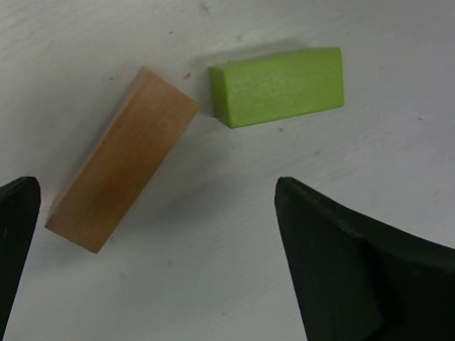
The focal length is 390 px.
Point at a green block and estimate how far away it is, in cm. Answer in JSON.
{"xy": [277, 86], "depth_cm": 15.7}
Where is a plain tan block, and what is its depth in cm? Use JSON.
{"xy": [122, 159], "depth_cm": 15.4}
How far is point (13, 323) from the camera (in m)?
0.19
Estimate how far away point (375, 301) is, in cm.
7.7
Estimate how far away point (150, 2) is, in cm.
16.1
